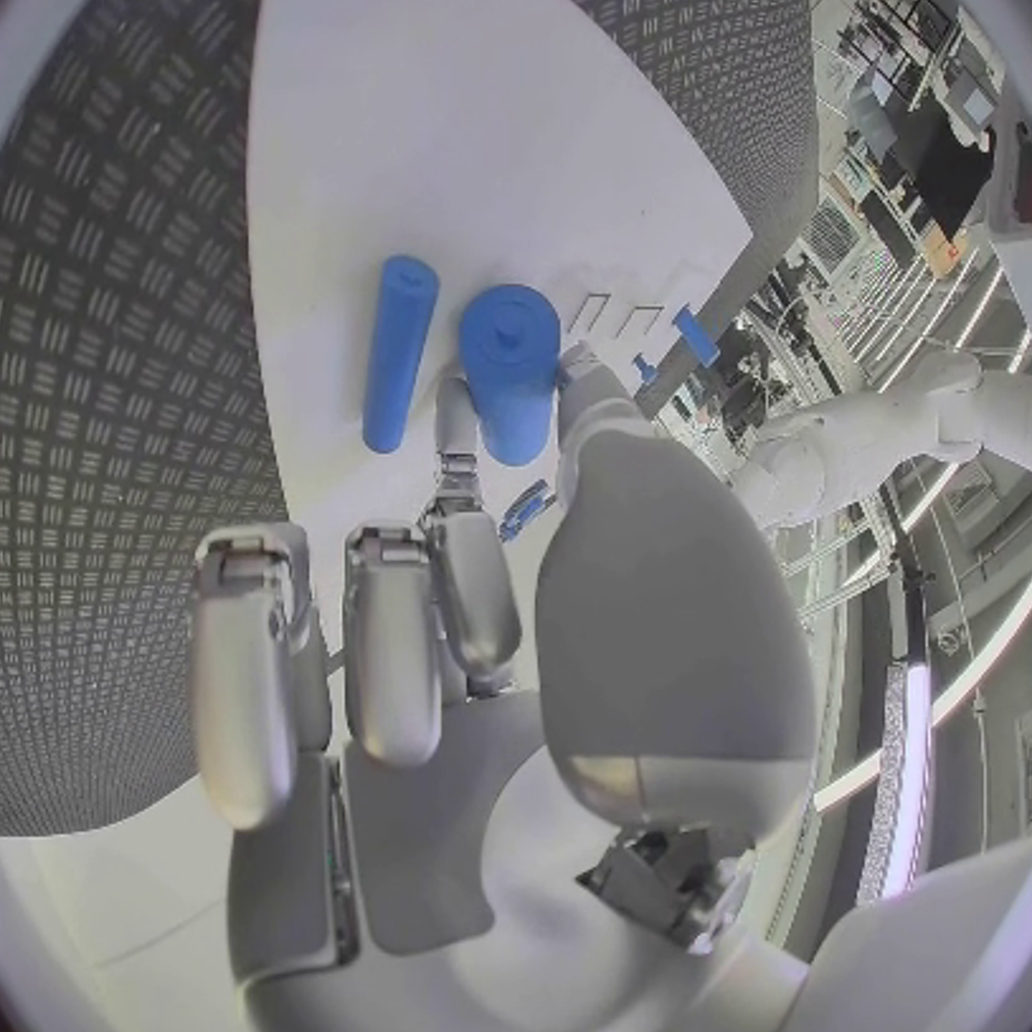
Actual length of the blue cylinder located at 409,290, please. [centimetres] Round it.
5

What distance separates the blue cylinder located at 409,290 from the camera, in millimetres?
71

